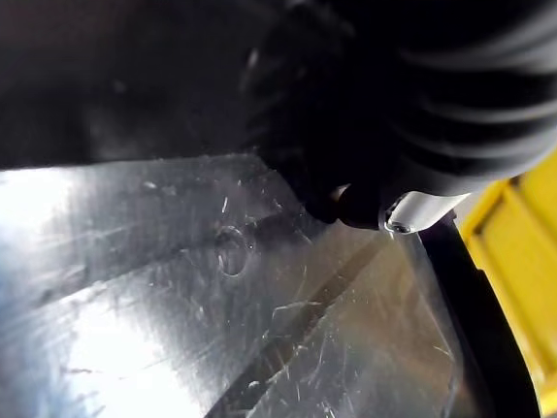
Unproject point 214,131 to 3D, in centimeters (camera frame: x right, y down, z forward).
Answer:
(-1.4, -1.7, 6.6)

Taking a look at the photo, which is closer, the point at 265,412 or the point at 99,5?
the point at 99,5

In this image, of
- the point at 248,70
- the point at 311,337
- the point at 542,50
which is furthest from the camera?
the point at 311,337

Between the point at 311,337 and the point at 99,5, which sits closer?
the point at 99,5

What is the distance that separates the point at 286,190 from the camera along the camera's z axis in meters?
0.085

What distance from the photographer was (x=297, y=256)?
8.5 cm

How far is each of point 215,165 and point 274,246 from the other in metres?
0.026

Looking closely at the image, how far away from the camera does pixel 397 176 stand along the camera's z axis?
2.37 inches

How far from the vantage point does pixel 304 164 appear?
8.3cm

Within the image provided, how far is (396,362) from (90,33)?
0.119 meters

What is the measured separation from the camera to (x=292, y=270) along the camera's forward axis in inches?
3.26

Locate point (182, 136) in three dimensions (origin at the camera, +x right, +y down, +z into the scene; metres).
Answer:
(-0.020, -0.015, 0.062)

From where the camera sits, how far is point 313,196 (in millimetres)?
93

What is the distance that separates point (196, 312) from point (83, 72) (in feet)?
0.149

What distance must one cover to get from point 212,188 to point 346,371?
0.219 ft

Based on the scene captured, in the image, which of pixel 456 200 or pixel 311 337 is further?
pixel 311 337

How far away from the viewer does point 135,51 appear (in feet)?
0.156

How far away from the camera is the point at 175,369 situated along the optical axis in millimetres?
54

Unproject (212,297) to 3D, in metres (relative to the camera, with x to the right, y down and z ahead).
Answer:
(-0.014, 0.019, 0.063)

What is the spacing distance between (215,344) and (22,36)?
0.058m

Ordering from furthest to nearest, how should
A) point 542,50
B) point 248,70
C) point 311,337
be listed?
point 311,337 > point 248,70 > point 542,50

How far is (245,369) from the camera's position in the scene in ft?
0.209
